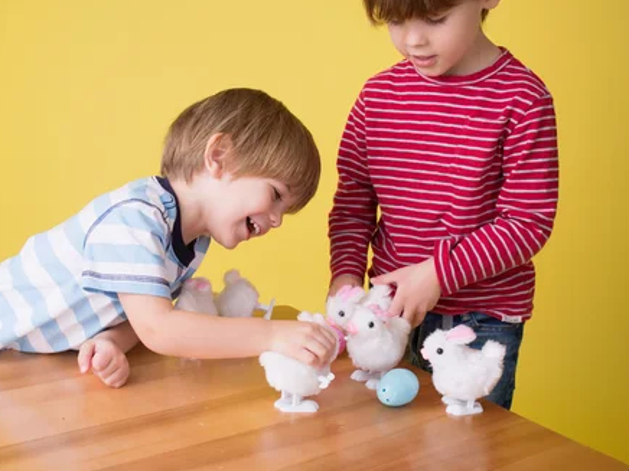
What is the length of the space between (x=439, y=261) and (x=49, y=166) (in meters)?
1.53

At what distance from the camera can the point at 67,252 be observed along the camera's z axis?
1.16 metres

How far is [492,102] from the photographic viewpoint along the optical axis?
127 cm

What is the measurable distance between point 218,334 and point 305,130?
11.8 inches

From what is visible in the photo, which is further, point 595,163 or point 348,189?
point 595,163

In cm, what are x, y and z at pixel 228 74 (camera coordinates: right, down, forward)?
(-21, -40, 242)

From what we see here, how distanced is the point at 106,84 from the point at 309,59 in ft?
1.74

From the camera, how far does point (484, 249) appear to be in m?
1.24

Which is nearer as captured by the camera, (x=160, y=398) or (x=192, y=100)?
(x=160, y=398)

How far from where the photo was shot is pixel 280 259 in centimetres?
250

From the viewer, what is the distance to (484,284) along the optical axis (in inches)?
53.5

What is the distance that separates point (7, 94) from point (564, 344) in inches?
58.4

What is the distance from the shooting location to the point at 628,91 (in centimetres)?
195

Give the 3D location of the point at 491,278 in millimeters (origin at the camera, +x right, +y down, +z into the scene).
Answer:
(243, 60, 1360)

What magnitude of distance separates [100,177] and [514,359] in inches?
55.6

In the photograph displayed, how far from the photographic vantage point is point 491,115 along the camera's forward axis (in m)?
1.27

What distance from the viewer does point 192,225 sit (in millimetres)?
1206

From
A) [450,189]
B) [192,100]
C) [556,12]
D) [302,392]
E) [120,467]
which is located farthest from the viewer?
[192,100]

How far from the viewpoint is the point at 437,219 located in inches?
53.1

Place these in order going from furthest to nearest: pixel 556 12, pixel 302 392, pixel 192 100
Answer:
pixel 192 100, pixel 556 12, pixel 302 392

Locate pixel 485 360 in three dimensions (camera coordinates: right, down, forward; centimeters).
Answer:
(18, 13, 105)

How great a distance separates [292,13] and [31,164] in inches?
30.6
